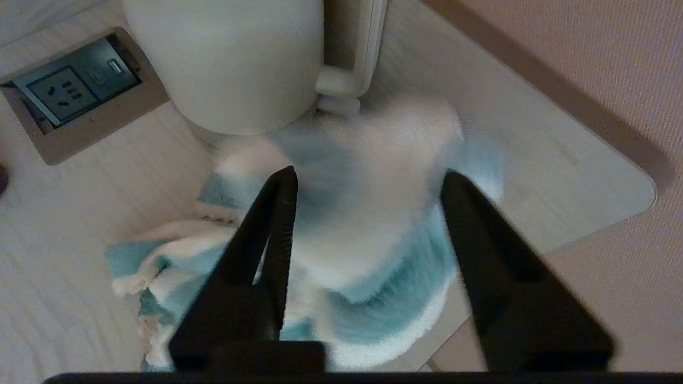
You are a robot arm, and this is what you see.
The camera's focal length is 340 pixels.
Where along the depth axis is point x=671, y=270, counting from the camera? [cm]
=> 21.8
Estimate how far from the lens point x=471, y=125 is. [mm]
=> 244
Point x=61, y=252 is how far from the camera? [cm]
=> 30.0
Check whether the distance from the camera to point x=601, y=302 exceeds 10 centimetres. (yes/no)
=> yes
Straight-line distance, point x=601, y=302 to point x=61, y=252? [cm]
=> 47.3
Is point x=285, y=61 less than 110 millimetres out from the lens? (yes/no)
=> no
